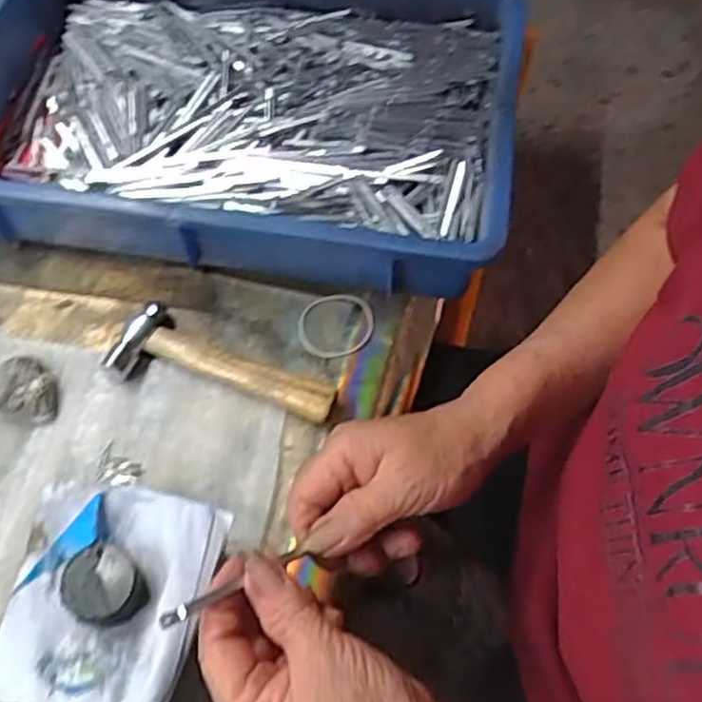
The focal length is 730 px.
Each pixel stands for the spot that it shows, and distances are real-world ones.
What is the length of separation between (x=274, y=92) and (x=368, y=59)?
0.08 meters

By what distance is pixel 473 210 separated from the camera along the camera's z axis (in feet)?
1.69

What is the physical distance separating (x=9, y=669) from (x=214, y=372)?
0.20 meters

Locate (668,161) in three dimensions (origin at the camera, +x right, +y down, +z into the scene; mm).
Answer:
(517, -310, 1190)

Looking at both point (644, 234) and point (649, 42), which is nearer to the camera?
point (644, 234)

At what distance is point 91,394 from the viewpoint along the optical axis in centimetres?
48.8

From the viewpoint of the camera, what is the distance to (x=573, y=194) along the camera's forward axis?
1153mm

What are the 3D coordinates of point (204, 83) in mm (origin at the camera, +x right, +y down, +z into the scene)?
(-120, -218, 584)

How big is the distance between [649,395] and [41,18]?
571 millimetres

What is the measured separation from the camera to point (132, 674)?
0.37m

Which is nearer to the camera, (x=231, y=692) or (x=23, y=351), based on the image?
(x=231, y=692)

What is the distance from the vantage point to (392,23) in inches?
23.17

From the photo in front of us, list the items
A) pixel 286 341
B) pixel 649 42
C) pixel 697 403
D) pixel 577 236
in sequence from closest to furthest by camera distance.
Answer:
1. pixel 697 403
2. pixel 286 341
3. pixel 577 236
4. pixel 649 42

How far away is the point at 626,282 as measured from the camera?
0.40m

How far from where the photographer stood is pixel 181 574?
39.2cm

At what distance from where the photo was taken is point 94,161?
0.56 metres

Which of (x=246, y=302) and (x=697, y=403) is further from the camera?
(x=246, y=302)

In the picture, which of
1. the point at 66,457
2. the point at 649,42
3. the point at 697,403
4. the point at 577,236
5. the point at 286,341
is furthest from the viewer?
the point at 649,42

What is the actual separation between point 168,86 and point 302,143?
0.14 m

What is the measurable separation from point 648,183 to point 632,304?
0.89 meters

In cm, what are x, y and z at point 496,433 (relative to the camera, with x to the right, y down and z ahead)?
(7.1, 4.0, 36.0)

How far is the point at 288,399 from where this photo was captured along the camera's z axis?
1.546 ft

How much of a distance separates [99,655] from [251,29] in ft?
1.59
